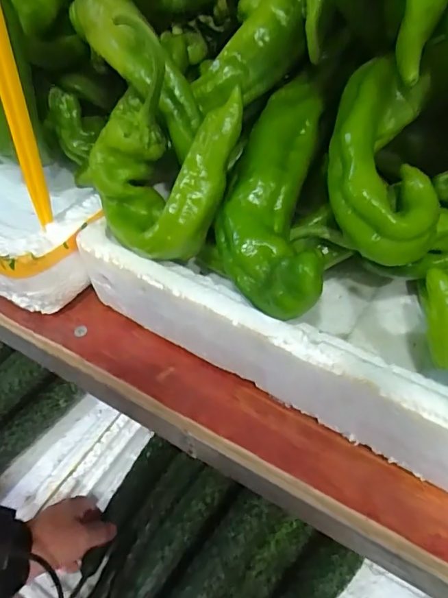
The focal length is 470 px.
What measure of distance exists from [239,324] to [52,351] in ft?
0.456

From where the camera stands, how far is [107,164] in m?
0.248

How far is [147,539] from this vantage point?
47.8cm

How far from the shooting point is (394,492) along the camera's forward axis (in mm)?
214

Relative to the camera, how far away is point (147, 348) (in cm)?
27.8

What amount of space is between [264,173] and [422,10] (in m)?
0.092

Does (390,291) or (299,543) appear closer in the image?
(390,291)

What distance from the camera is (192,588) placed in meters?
0.421

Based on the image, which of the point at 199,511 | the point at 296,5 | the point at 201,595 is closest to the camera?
the point at 296,5

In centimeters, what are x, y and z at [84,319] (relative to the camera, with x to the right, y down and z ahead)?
(-8.9, 1.3, 29.8)

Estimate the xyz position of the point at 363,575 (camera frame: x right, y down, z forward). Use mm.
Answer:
(152, 301, 510)

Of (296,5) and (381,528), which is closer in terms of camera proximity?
(381,528)

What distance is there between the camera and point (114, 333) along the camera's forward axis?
0.286 metres

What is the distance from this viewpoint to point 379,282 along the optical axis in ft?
0.905

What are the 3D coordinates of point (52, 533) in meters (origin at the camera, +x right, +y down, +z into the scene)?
(-0.165, 0.225, 0.448)

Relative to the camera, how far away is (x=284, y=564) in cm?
49.6

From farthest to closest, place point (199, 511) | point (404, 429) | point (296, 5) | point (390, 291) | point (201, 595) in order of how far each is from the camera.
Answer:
point (199, 511)
point (201, 595)
point (390, 291)
point (296, 5)
point (404, 429)

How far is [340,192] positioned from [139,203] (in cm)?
11.5

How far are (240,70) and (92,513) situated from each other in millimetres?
496

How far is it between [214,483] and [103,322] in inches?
10.35

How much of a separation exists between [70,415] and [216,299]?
0.519 meters

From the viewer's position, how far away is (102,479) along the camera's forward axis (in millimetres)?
598

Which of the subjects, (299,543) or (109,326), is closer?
(109,326)
